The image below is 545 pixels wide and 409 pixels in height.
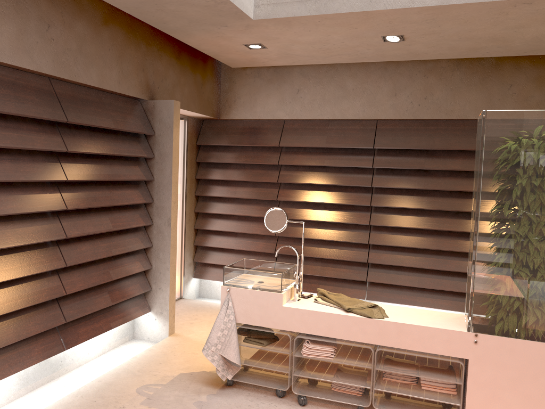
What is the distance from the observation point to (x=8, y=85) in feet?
8.96

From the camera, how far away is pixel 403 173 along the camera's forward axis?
461 cm

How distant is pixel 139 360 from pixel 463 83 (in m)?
3.70

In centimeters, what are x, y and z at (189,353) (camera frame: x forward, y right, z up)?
(368, -65, -117)

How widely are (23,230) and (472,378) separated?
8.92 ft

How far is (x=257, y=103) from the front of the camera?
5.09 metres

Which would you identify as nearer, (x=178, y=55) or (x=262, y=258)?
(x=178, y=55)

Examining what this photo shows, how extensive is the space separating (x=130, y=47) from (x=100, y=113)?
2.20 ft

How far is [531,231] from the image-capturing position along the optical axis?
8.04ft

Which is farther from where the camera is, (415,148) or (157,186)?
(415,148)

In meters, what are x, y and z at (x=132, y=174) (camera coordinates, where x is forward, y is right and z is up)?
(3.75, -1.11, 0.24)

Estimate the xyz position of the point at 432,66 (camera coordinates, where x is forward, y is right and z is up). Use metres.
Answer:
(4.47, 1.52, 1.31)

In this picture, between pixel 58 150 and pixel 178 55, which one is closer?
pixel 58 150

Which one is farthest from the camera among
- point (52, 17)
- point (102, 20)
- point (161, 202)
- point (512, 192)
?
point (161, 202)

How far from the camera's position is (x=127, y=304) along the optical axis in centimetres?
386

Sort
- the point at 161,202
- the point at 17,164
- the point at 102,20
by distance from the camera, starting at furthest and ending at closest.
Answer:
the point at 161,202
the point at 102,20
the point at 17,164

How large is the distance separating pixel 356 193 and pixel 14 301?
3167 mm

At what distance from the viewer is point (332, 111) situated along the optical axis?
4821mm

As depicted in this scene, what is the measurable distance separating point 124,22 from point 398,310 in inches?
114

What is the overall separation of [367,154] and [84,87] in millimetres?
2671

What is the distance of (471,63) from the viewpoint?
436 centimetres

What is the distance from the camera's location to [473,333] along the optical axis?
257 centimetres

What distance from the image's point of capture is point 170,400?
116 inches
